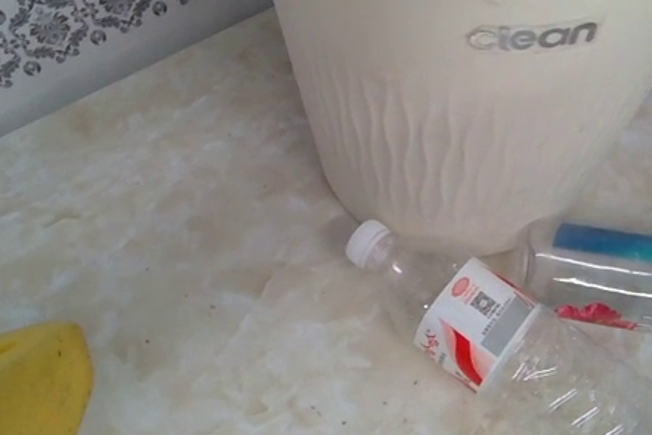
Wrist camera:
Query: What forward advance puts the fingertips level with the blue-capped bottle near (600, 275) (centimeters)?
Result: 22 cm
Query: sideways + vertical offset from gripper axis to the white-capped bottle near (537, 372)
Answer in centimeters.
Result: Right by 9 cm / down by 18 cm
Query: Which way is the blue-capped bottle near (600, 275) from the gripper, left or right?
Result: Right
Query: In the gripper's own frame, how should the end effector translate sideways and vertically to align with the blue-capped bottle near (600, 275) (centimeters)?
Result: Right by 14 cm / down by 16 cm
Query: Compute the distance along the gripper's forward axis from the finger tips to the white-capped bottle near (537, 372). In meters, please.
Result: 0.17 m
